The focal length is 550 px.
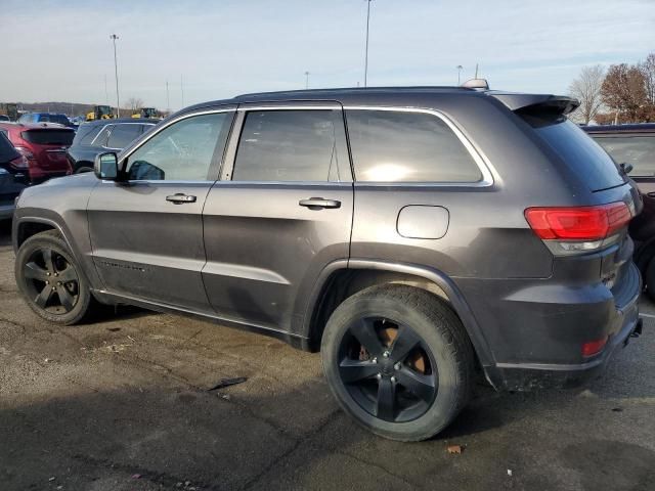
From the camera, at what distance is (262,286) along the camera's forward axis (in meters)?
3.32

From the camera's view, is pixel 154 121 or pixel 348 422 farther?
pixel 154 121

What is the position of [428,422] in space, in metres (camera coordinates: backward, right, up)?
(-2.85, 0.52, -0.92)

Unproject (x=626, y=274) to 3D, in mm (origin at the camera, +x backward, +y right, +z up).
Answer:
(-3086, 1681, -164)

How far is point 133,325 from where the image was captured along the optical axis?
15.3 ft

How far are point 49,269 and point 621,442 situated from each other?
169 inches

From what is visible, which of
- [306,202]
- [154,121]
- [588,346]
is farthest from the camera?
[154,121]

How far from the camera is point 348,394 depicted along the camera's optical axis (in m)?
3.05

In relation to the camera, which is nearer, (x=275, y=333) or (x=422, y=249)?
(x=422, y=249)

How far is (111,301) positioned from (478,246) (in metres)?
2.94

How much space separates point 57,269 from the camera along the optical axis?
4582 millimetres

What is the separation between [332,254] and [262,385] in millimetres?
1143

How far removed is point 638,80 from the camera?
34781 millimetres

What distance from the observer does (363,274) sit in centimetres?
306

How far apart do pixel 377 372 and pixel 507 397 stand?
104 cm

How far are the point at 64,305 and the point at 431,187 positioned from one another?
332cm

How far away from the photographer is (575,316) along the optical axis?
250 cm

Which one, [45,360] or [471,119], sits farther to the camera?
[45,360]

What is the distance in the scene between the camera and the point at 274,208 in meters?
3.18

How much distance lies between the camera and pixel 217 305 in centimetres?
360

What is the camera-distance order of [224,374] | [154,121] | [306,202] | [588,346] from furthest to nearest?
[154,121], [224,374], [306,202], [588,346]

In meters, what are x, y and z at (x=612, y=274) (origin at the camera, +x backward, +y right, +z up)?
(-2.76, 1.43, -0.15)

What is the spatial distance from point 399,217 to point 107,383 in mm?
2236
